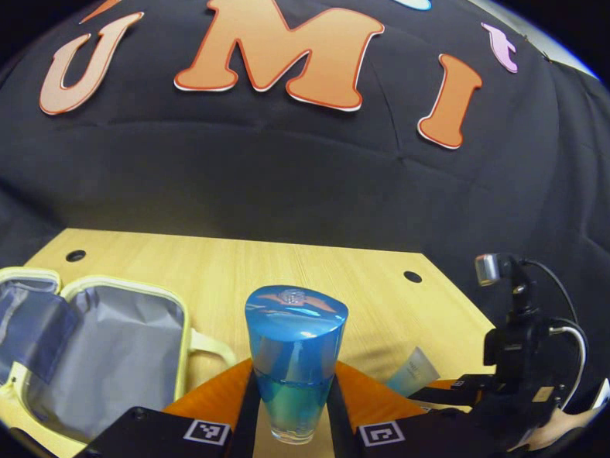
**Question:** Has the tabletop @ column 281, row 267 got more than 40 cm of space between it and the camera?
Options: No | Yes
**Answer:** Yes

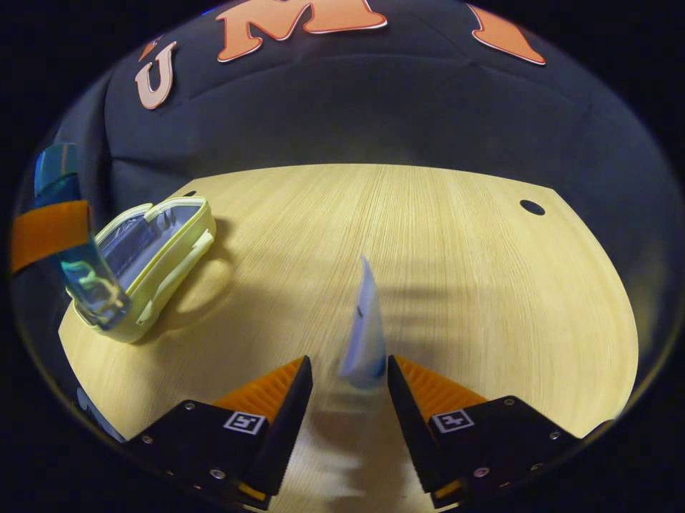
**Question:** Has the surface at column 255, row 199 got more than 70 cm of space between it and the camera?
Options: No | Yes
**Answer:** No

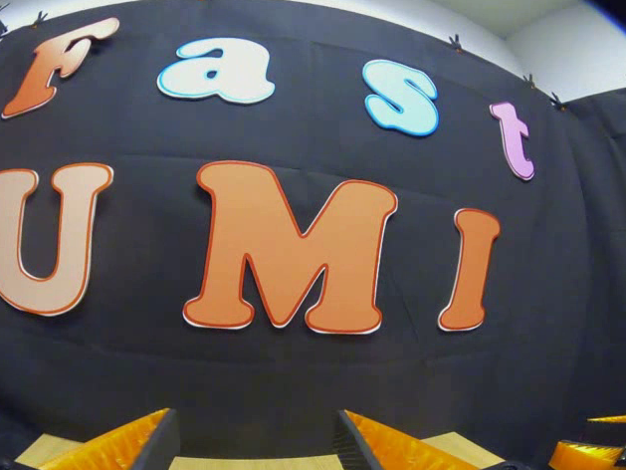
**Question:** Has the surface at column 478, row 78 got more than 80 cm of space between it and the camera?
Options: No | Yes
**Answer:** No

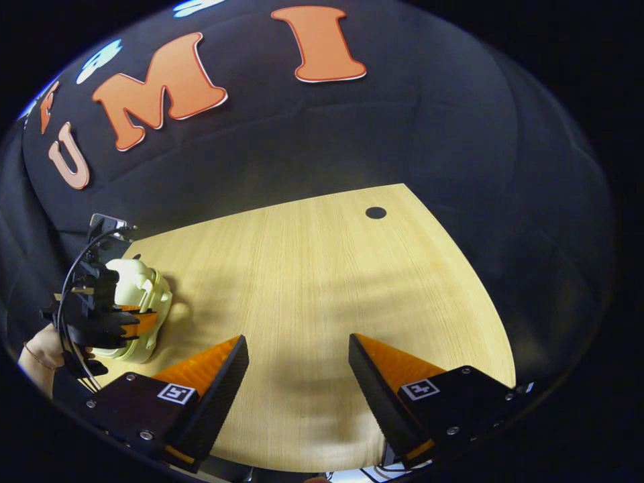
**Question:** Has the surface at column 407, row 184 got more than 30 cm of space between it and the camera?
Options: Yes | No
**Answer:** Yes

